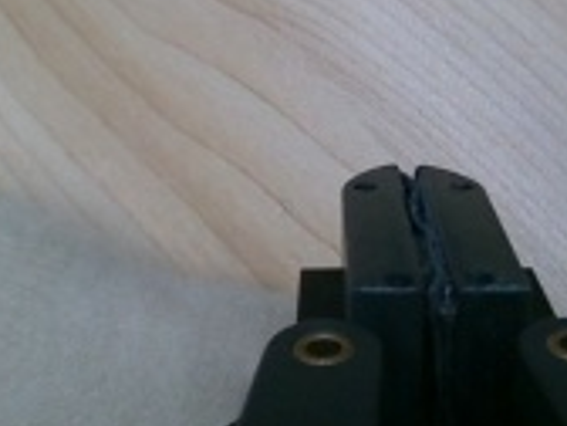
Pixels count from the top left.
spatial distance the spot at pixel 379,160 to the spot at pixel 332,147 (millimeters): 11
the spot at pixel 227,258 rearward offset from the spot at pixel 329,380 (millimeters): 88
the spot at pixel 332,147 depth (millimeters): 160
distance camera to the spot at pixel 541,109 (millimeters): 156
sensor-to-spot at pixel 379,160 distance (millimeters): 158
